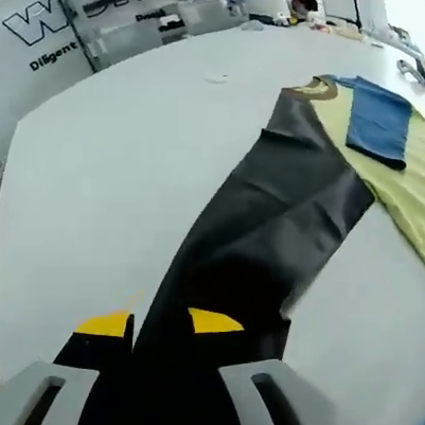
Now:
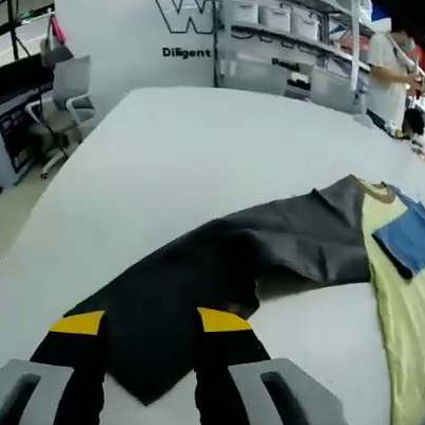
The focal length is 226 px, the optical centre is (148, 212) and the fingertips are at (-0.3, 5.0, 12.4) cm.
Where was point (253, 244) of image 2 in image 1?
[253, 262]
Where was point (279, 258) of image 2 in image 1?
[286, 261]
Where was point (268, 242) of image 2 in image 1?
[264, 249]
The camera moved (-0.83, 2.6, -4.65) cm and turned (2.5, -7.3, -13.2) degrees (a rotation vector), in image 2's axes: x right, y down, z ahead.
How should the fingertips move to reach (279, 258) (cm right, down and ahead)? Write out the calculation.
Match in image 1: (286, 261)
Lens distortion: too large to triangulate
Depth ≈ 16.6 cm
Right of the camera ≈ 11.1 cm
Down from the camera ≈ 3.9 cm
Offset = (right, down, depth) − fingertips = (11.1, 3.9, 16.6) − (-0.3, 5.0, 12.4) = (11.4, -1.1, 4.2) cm
Between the fingers? no
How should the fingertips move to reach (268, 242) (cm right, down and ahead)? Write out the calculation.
Match in image 1: (264, 249)
Lens distortion: large, but it mostly cancels out here
With the camera's turn undone = (264, 249) rotated by (-2.5, 7.3, 13.2) degrees = (290, 294)
Disparity in y = 294 − 242 = 52 px
Pixels from centre = 294 − 212 = 82 px
Depth = (focal length × move down − pixels from centre × move ahead) ÷ disparity = (226 × 2.6 − 82 × (-4.65)) ÷ 52 = (587.6 − (-381.3)) ÷ 52 = 968.9 ÷ 52 = 18.6 cm
Right of the camera ≈ 11.1 cm
Down from the camera ≈ 2.7 cm
Offset = (right, down, depth) − fingertips = (11.1, 2.7, 18.6) − (-0.3, 5.0, 12.4) = (11.4, -2.3, 6.2) cm
Between the fingers? no
